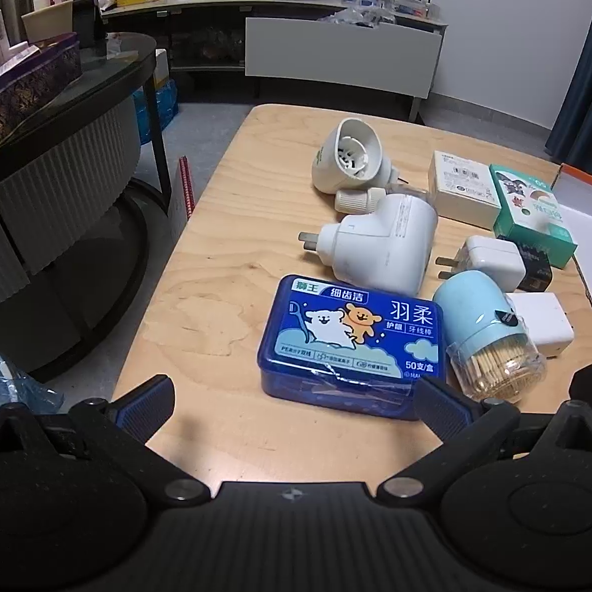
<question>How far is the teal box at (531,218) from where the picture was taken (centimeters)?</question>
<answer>24 cm.</answer>
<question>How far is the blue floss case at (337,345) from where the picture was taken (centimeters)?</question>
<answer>16 cm.</answer>
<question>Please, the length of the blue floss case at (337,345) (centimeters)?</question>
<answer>It's about 8 cm long.</answer>
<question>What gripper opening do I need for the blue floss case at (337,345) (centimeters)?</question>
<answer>I'd say 6 cm.</answer>
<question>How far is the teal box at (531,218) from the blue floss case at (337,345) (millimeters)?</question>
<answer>Just about 196 mm.</answer>
